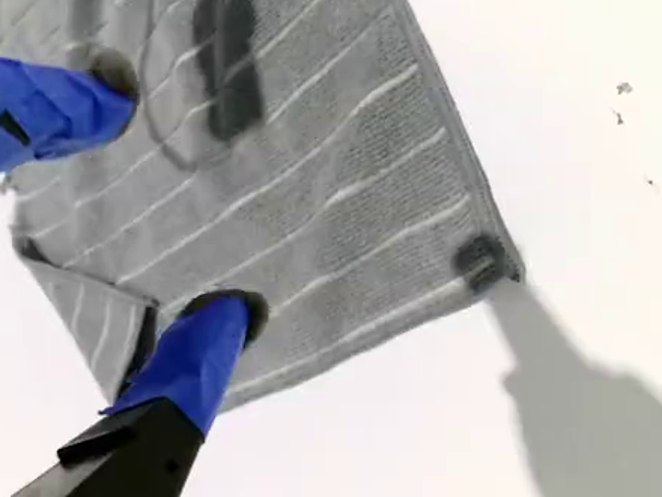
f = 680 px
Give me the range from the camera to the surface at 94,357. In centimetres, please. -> 38.1 centimetres, roughly.
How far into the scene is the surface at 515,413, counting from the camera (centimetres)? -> It's 22.7 centimetres away.
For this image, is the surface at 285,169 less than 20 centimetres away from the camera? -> No
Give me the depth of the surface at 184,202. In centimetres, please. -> 32.9 centimetres or so.
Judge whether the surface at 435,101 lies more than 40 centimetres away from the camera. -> No
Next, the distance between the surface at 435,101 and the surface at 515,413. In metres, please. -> roughly 0.108 metres
